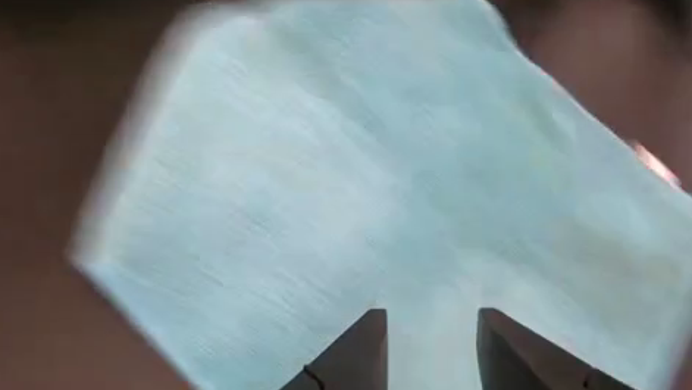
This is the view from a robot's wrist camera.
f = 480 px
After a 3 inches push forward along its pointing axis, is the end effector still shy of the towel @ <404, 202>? Yes
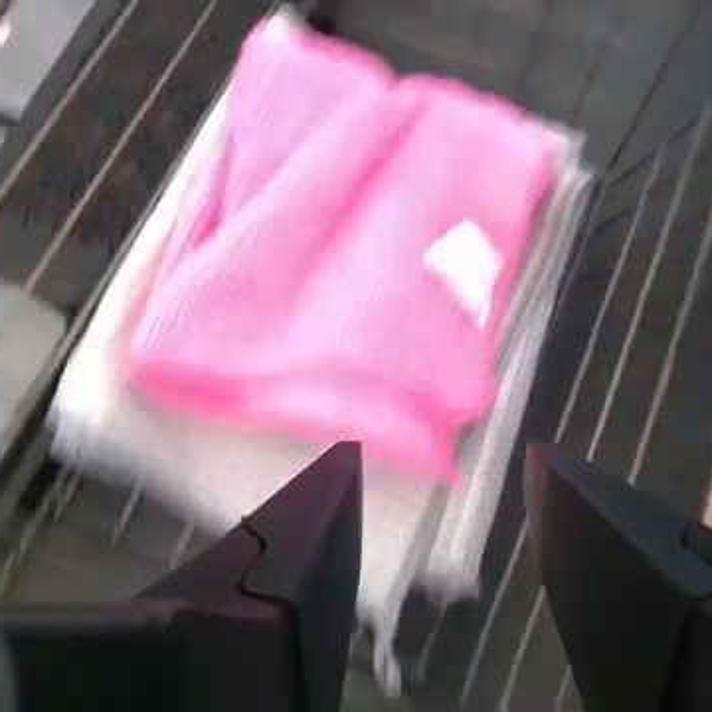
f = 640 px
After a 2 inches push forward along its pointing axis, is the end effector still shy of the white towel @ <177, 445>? Yes
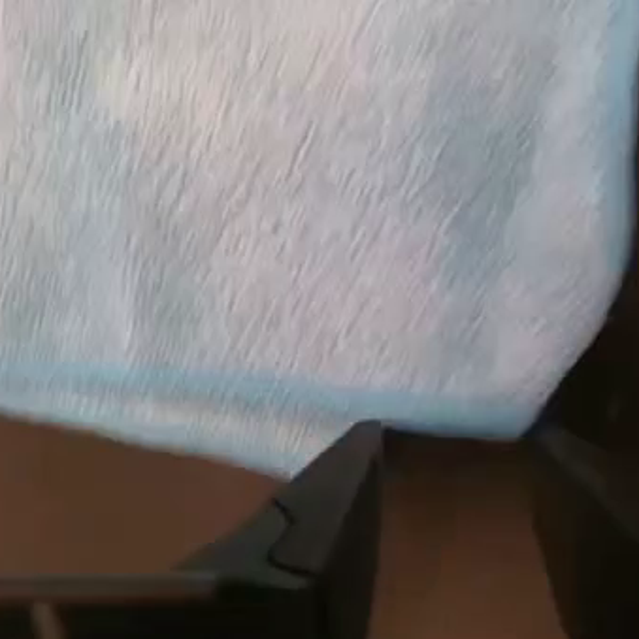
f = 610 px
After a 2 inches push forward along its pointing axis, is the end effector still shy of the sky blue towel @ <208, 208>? No
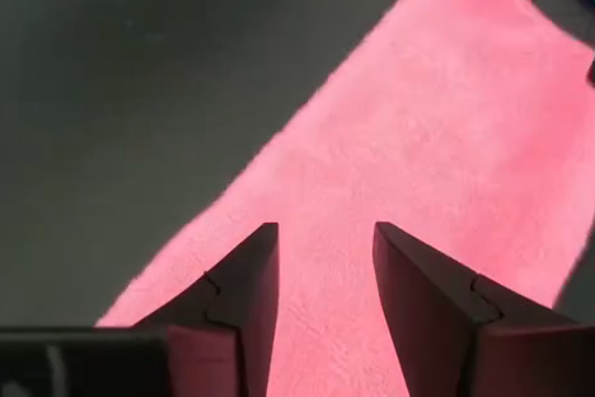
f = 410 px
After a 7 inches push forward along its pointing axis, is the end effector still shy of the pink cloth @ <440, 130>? No
